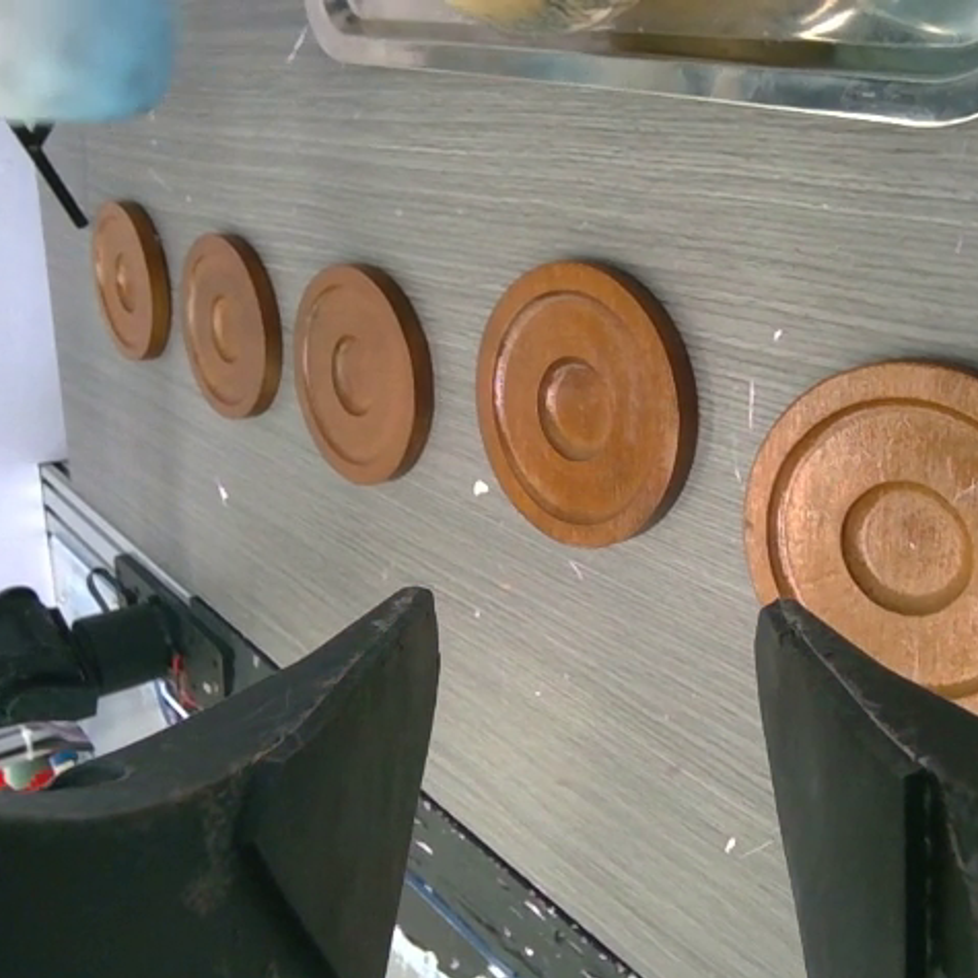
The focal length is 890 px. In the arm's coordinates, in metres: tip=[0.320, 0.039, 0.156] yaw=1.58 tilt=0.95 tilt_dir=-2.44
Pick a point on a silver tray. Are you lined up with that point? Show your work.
Silver tray: pixel (917, 62)
Where the gripper would land, going straight down: (930, 494)
Gap right in the image ≈ -0.011 m
Gap up in the image ≈ 0.116 m
Image right, in the arm's axes = (cos(yaw), sin(yaw)) = (cos(1.58), sin(1.58)) = (-0.009, 1.000)
Image up, in the arm's axes = (-sin(yaw), cos(yaw)) = (-1.000, -0.009)
Move = gap right × image right + gap up × image up = -0.011 × (-0.009, 1.000) + 0.116 × (-1.000, -0.009) = (-0.116, -0.012) m
Target = tip + move = (0.320, 0.039) + (-0.116, -0.012) = (0.204, 0.027) m
Length of the move = √((-0.116)² + (-0.012)²) = 0.117 m
Lined up (within 0.02 m)? 0.117 ≥ 0.02, so no
